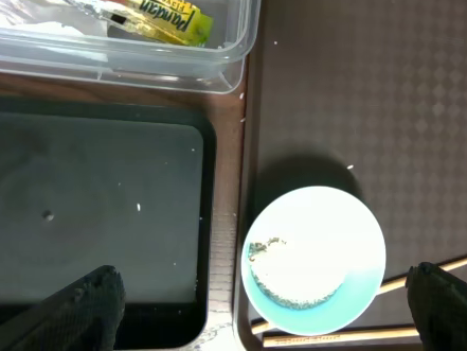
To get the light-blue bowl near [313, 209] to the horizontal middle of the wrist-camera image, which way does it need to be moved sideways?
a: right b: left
b
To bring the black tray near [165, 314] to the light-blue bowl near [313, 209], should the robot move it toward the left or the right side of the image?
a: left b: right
b
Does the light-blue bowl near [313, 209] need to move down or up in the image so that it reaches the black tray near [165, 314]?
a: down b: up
a
